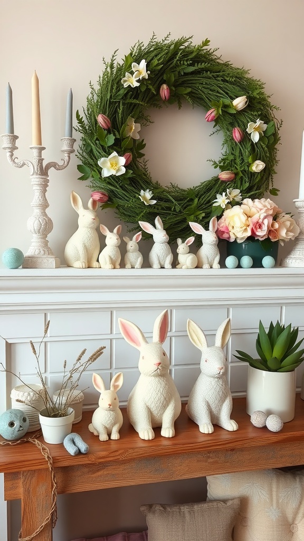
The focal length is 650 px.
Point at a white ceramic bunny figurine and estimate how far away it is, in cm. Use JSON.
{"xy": [152, 381], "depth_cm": 152.7}
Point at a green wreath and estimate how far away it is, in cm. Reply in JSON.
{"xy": [158, 90], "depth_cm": 170.4}
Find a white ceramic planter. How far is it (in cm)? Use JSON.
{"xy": [272, 392], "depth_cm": 160.6}
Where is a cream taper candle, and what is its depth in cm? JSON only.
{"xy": [36, 112], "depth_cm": 157.8}
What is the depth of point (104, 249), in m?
1.631
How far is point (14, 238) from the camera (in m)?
1.677
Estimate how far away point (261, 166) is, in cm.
172.4
